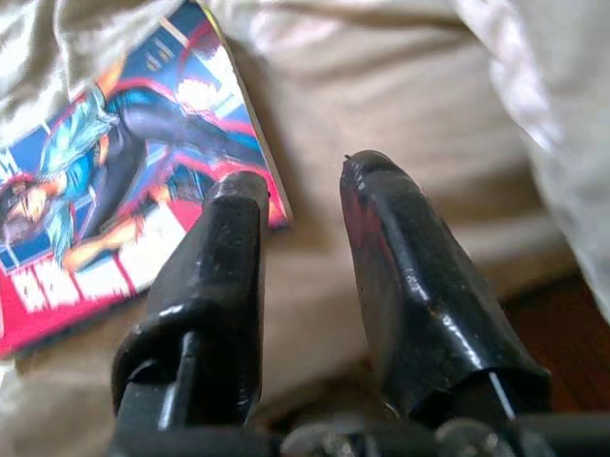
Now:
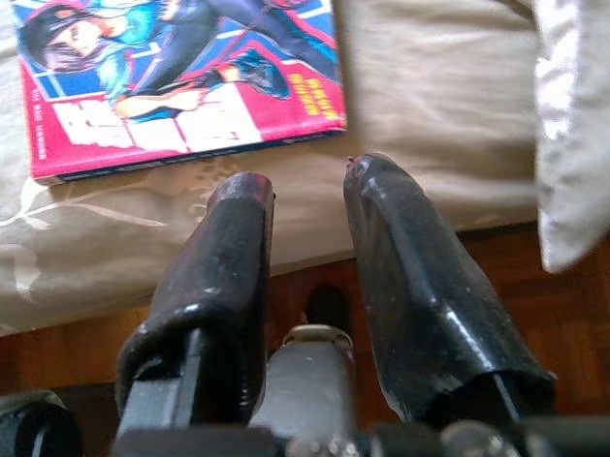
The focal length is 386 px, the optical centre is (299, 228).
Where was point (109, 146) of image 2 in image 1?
[59, 305]
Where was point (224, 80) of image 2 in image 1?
[157, 203]
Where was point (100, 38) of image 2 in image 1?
[47, 200]
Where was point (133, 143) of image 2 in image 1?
[80, 295]
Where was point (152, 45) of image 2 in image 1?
[90, 191]
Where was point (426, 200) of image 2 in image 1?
on the gripper
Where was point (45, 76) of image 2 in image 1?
[4, 251]
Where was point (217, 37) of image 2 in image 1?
[146, 163]
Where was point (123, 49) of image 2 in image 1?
[67, 204]
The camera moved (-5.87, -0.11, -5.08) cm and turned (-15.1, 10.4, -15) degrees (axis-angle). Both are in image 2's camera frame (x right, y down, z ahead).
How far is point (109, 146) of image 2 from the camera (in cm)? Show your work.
In image 1: (59, 305)
Lens distortion: small
Corrected for the turn = (59, 305) rotated by (15.1, -10.4, 15) degrees = (-53, 122)
Disparity in x = -53 - 109 = -162 px
Pixels from centre = -53 - 299 = -352 px
Depth = (focal length · move right - pixels from centre · move ahead) / disparity = (386 · (-5.87) - (-352) · (-5.08)) / (-162) = (-2265.82 - 1788.16) / (-162) = -4053.98 / (-162) = 25.0 cm
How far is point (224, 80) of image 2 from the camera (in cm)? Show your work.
In image 1: (157, 203)
Lens distortion: small
Corrected for the turn = (157, 203) rotated by (15.1, -10.4, 15) degrees = (86, 37)
Disparity in x = 86 - 224 = -138 px
Pixels from centre = 86 - 299 = -213 px
Depth = (focal length · move right - pixels from centre · move ahead) / disparity = (386 · (-5.87) - (-213) · (-5.08)) / (-138) = (-2265.82 - 1082.04) / (-138) = -3347.86 / (-138) = 24.3 cm
